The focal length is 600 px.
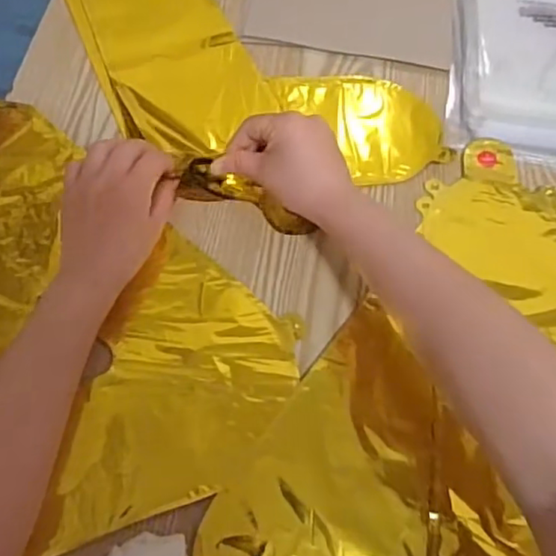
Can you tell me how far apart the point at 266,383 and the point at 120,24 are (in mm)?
366

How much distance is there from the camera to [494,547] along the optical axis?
15.88 inches

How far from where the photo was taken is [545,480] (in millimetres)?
319

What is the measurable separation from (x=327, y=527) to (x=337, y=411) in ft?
0.237

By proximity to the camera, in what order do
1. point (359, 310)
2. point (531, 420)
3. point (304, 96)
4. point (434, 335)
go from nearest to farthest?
point (531, 420)
point (434, 335)
point (359, 310)
point (304, 96)

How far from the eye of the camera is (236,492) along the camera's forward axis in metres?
0.392

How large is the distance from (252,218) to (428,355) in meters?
0.177

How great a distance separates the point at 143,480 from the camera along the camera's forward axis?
39.0 centimetres

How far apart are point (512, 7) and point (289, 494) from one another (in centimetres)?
49.3

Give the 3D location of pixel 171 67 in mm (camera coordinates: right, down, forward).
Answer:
(-96, -191, 521)

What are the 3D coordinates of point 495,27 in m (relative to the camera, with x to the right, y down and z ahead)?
(0.205, -0.241, 0.583)

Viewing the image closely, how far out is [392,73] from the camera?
0.554 m

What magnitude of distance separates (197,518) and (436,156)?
1.108 ft

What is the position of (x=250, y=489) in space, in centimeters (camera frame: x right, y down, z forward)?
(-1.9, 13.2, 39.4)

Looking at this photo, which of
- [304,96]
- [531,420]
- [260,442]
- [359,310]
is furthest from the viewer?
[304,96]

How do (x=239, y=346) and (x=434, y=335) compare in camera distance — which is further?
(x=239, y=346)

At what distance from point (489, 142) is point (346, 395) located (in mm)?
255

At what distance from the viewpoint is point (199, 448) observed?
0.399 metres

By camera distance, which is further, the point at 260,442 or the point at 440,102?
the point at 440,102

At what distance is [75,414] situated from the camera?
0.397 meters

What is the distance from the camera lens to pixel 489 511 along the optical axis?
0.411 m

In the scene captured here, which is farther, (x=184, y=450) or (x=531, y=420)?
(x=184, y=450)

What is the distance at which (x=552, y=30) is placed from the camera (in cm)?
58.5
